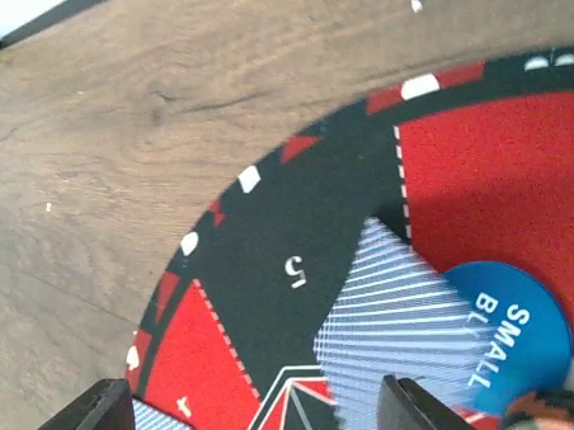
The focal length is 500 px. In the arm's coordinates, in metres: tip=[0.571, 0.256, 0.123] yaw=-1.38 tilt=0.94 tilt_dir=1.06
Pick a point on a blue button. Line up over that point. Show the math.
Blue button: at (530, 355)
Where the gripper would land: (468, 356)
Error right in the picture ≈ 0.019 m
Error up in the picture ≈ 0.001 m
Picture right, in the arm's axes = (cos(yaw), sin(yaw)) = (cos(-1.38), sin(-1.38)) = (0.190, -0.982)
Picture up, in the arm's axes = (-sin(yaw), cos(yaw)) = (0.982, 0.190)
Move = error right × picture right + error up × picture up = 0.019 × (0.190, -0.982) + 0.001 × (0.982, 0.190) = (0.005, -0.018) m
New position = tip + move = (0.571, 0.256) + (0.005, -0.018) = (0.576, 0.238) m
Distance to move = √(0.005² + (-0.018)²) = 0.019 m
Lined up before the move (within 0.02 m)? 0.019 < 0.02, so yes
